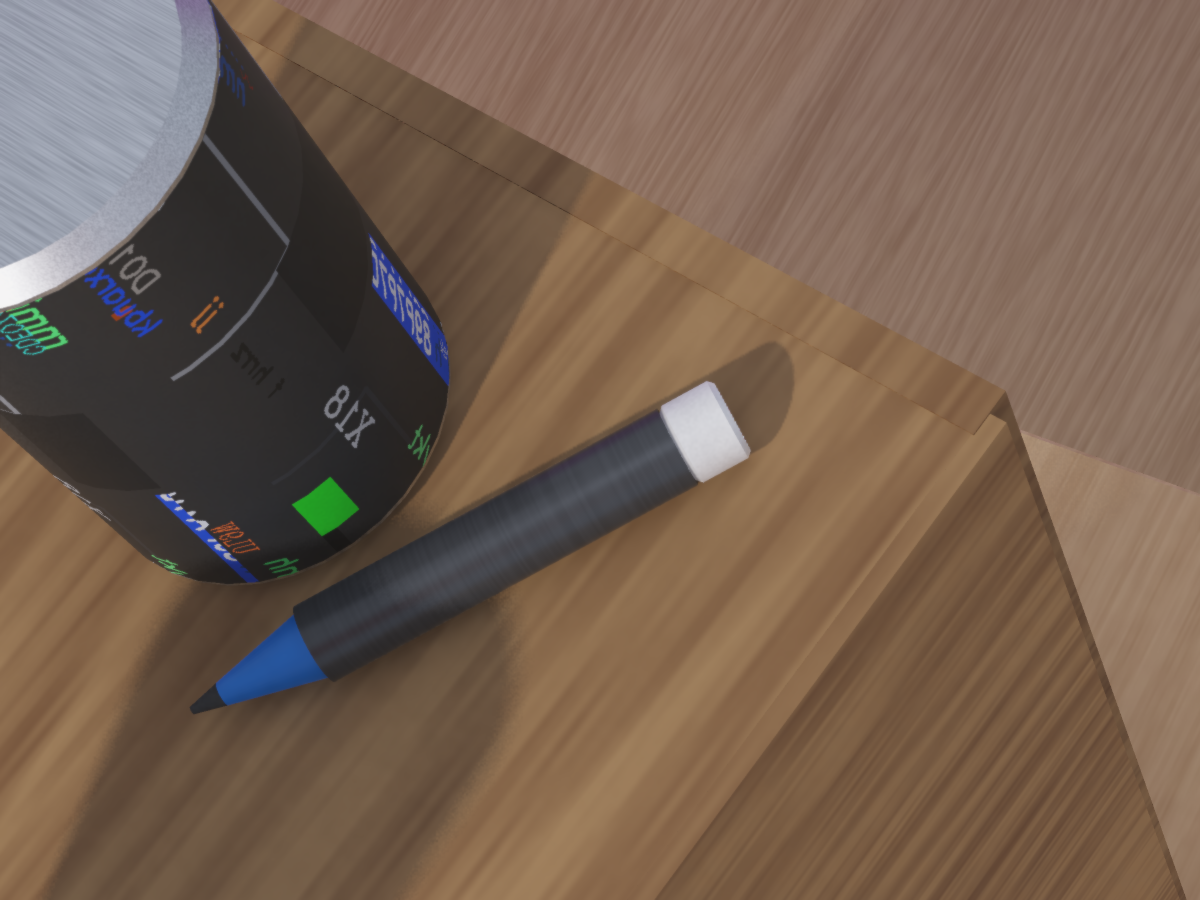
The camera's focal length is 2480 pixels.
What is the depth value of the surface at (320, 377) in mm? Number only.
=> 424
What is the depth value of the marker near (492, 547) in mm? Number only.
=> 437
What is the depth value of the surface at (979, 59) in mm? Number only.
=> 2021
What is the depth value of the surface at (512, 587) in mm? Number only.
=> 449
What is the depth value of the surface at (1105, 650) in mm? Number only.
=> 922
